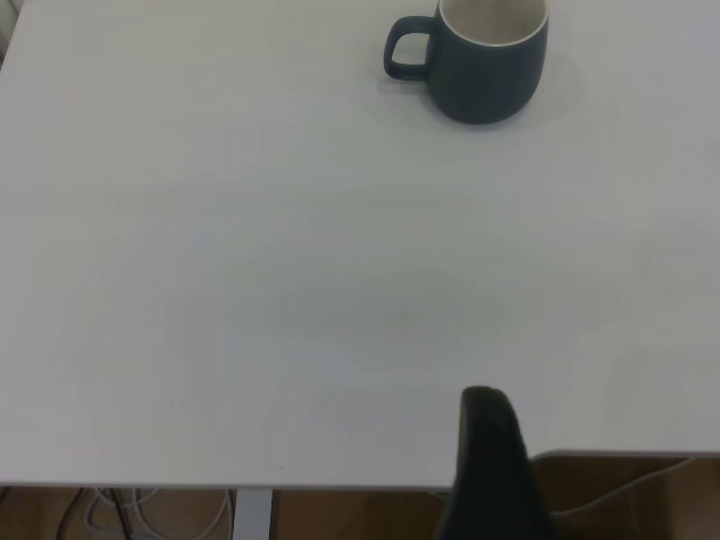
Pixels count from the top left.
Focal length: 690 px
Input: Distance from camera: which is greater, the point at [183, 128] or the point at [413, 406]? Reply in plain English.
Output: The point at [183, 128] lies farther out.
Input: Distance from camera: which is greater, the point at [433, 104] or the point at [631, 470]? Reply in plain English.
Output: The point at [631, 470] lies farther out.
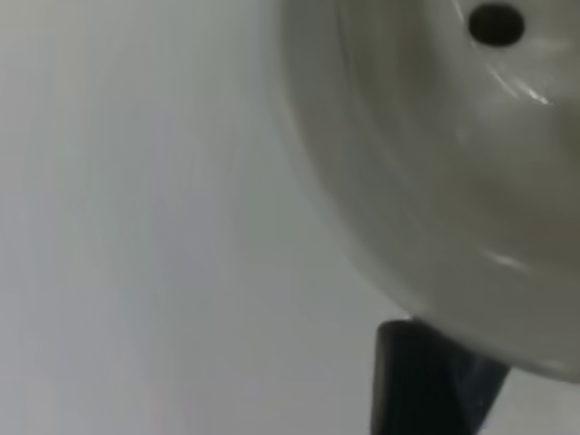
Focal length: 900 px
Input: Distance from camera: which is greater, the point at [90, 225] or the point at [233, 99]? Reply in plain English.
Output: The point at [90, 225] lies farther out.
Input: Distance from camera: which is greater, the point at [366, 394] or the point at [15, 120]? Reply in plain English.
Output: The point at [15, 120] lies farther out.
